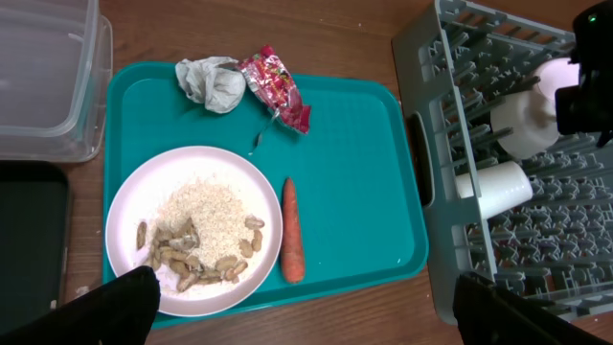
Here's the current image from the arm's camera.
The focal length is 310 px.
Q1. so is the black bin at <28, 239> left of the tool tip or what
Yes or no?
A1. yes

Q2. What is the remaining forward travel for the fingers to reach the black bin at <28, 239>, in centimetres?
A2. Depth-wise, along the approach, the black bin at <28, 239> lies in front of the fingers by 17.3 centimetres.

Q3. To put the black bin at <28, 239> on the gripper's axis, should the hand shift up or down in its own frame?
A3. In gripper coordinates, pointing straight at the black bin at <28, 239> requires the gripper to move down.

